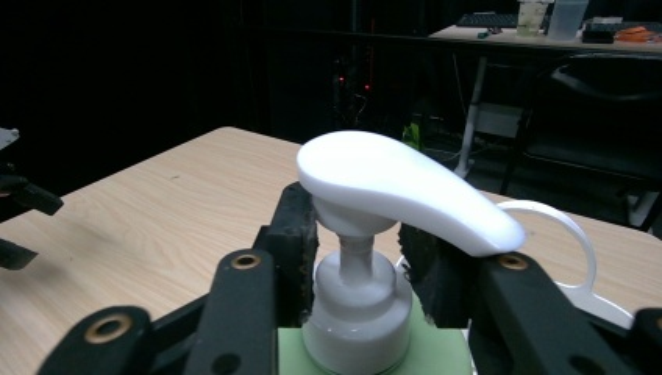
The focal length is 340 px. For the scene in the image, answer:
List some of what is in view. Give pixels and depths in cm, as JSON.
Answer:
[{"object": "white collar", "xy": [356, 313], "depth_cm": 9.5}]

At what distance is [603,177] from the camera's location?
3.406 feet

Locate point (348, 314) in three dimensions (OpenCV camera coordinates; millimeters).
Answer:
(5, 36, 96)

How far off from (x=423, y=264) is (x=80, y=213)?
0.585m

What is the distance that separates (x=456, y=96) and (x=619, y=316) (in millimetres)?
1992

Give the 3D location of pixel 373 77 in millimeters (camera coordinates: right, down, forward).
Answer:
(277, -699, 2158)

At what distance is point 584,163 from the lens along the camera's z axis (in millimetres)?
1059

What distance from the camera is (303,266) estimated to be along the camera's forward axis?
0.252ft

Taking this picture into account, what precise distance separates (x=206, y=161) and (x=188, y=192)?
0.111 metres

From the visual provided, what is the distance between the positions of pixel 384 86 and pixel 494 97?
24.50 inches

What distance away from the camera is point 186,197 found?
1.783 ft

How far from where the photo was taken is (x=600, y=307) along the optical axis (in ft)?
0.762

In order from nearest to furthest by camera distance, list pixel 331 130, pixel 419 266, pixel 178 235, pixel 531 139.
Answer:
pixel 419 266, pixel 178 235, pixel 531 139, pixel 331 130

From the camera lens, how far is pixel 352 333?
0.095m

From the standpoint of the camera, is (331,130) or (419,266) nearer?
(419,266)

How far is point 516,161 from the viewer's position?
1.199 m

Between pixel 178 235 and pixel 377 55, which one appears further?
pixel 377 55

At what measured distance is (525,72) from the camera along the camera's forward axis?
1.746 meters
